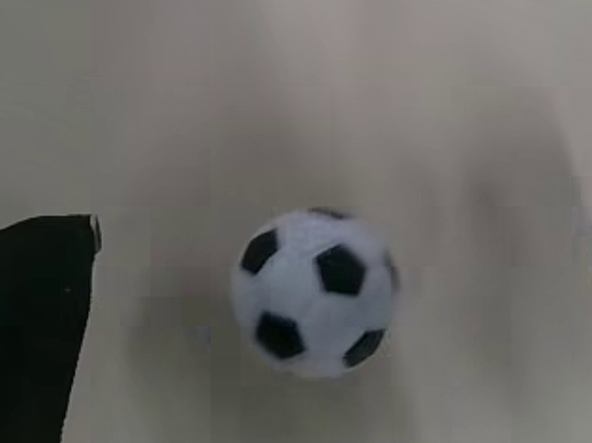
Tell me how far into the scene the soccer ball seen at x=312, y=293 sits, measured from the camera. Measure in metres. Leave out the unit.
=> 0.097
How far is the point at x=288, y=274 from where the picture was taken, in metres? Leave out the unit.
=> 0.098
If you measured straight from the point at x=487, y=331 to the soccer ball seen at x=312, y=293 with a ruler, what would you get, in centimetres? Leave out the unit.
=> 3.3
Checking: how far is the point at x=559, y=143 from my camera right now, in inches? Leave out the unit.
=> 4.8
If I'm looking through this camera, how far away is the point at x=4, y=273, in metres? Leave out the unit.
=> 0.076
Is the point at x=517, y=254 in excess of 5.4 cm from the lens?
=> Yep.
